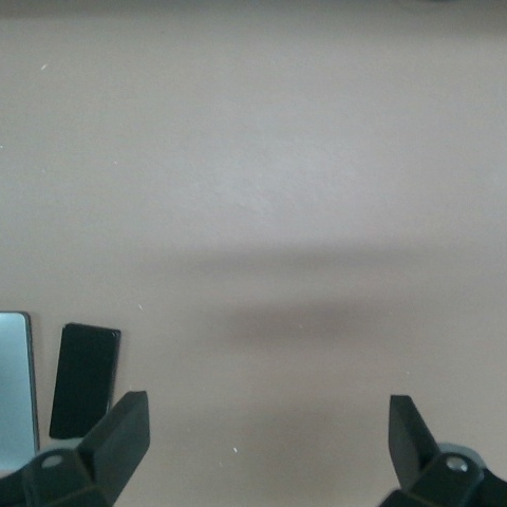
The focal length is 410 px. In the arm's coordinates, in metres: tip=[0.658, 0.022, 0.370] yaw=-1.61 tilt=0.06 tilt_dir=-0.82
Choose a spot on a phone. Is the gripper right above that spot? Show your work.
Phone: pixel (90, 349)
Going straight down, the gripper lands at: (278, 279)
Error right in the picture ≈ -0.244 m
Error up in the picture ≈ -0.085 m
Picture right, in the arm's axes = (cos(yaw), sin(yaw)) = (cos(-1.61), sin(-1.61)) = (-0.039, -0.999)
Picture up, in the arm's axes = (-sin(yaw), cos(yaw)) = (0.999, -0.039)
Move = error right · picture right + error up · picture up = -0.244 · (-0.039, -0.999) + (-0.085) · (0.999, -0.039) = (-0.075, 0.247) m
New position = tip + move = (0.658, 0.022) + (-0.075, 0.247) = (0.583, 0.269) m
Length of the move = √((-0.075)² + 0.247²) = 0.258 m
Lined up (within 0.02 m)? 0.258 ≥ 0.02, so no
